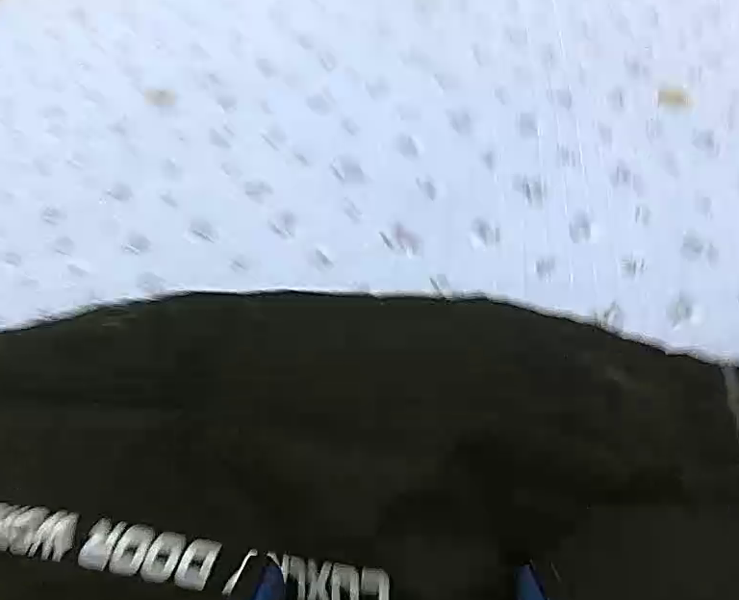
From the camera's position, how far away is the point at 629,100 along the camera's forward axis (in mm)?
348

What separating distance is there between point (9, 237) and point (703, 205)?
17.29 inches

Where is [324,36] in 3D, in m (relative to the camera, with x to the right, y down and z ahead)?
(-0.036, -0.207, 0.428)

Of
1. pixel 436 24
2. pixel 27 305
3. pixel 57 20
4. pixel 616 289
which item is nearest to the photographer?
pixel 616 289

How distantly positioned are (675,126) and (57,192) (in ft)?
1.35

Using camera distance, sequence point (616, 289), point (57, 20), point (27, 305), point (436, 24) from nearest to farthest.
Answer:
point (616, 289) < point (27, 305) < point (436, 24) < point (57, 20)

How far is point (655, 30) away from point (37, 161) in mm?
487

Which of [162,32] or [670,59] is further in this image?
[162,32]

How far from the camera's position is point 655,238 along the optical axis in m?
0.28

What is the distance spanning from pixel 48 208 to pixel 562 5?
414 millimetres

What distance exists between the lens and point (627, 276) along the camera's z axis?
270mm

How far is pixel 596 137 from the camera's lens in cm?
32.9

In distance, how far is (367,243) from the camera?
11.83 inches

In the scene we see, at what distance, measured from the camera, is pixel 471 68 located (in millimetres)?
379

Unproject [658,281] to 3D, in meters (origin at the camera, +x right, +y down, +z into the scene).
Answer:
(0.140, -0.014, 0.267)

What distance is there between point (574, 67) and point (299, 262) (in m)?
0.24

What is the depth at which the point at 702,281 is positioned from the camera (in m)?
0.26

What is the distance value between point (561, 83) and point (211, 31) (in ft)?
0.96

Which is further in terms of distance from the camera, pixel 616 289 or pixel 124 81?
pixel 124 81

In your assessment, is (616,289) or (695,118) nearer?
(616,289)

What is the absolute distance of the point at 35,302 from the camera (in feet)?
1.04

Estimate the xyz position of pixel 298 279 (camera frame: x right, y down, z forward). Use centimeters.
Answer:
(-3.5, -1.1, 29.4)

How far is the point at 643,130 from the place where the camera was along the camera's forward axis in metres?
0.33
